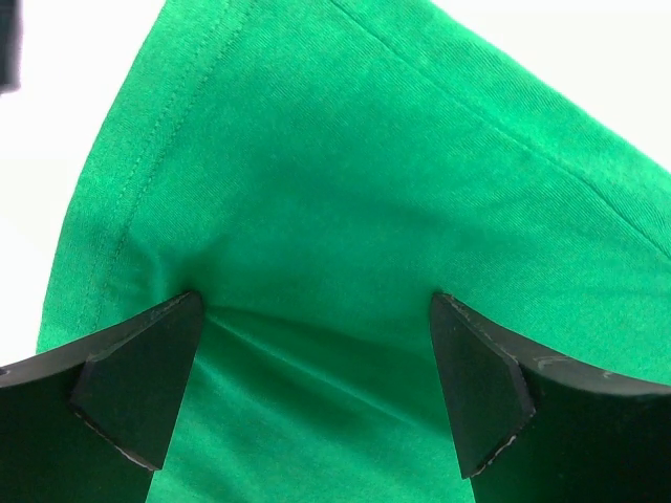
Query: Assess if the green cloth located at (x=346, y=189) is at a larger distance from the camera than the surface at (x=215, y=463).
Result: no
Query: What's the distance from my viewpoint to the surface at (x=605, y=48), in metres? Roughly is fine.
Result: 0.13 metres
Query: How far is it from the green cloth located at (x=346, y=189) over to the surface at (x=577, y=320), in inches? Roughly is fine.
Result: 4 inches
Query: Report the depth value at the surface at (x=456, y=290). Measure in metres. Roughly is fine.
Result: 0.15 metres
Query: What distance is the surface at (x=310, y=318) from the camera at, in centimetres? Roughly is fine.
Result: 16 centimetres
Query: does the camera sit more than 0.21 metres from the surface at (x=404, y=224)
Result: no
